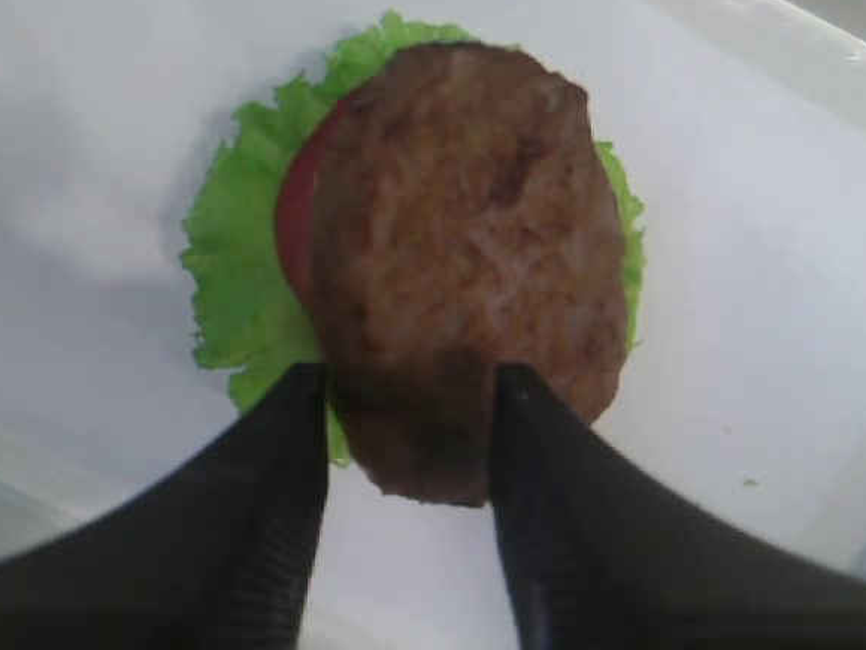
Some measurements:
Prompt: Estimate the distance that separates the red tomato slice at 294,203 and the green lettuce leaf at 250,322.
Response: about 3.7cm

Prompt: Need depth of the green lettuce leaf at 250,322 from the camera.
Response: about 19.6cm

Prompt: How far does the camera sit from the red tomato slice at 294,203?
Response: about 18.2cm

